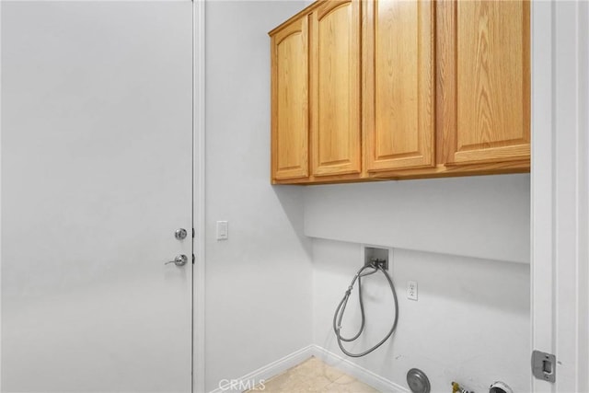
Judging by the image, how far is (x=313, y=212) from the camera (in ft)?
7.10

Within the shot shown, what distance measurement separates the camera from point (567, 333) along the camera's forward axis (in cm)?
62

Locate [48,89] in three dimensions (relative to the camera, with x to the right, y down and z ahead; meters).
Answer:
(-1.02, -0.44, 1.25)

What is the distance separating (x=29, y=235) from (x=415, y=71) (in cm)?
176

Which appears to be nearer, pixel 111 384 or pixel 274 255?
pixel 111 384

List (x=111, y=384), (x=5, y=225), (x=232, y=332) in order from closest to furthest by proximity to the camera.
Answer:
(x=5, y=225), (x=111, y=384), (x=232, y=332)

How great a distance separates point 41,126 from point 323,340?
6.81ft

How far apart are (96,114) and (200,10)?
0.82 metres

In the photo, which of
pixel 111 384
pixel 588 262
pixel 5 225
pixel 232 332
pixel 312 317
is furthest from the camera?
pixel 312 317

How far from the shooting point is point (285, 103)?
1.93 meters

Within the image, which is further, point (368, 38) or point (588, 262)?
point (368, 38)

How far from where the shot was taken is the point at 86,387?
1.37m

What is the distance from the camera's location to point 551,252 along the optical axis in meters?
0.63

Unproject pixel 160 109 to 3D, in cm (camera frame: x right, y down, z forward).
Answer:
(-69, -45, 155)

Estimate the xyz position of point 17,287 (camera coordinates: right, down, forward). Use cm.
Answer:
(-111, 36, 121)

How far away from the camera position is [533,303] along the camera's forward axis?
663 millimetres

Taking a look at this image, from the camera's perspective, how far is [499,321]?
1.44 m

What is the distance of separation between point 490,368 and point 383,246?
2.49 feet

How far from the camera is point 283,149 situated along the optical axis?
194 cm

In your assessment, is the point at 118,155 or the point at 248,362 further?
the point at 248,362

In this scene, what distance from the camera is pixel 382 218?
180cm

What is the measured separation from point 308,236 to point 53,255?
57.5 inches

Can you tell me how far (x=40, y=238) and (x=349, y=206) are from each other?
1580mm
